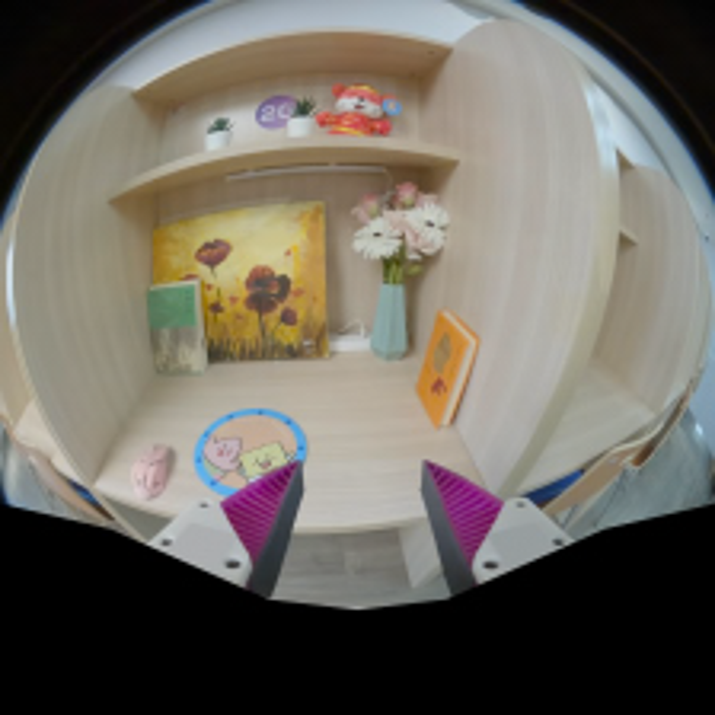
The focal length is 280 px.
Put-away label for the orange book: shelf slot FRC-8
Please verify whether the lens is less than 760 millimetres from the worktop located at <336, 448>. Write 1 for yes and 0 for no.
1
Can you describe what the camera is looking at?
A gripper with two jaws faces a pale wood desk with side panels and a shelf above it. On the desk are a painting, books, a vase of flowers, a round cartoon mat and a small pink object. The shelf holds two little potted plants, a round purple sign and a bright animal figurine.
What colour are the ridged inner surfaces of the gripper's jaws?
Purple
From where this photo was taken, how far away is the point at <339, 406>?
573 millimetres
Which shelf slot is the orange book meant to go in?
FRC-8
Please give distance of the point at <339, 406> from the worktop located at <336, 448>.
115 millimetres
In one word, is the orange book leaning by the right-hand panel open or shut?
Shut
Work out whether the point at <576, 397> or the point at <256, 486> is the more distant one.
The point at <576, 397>
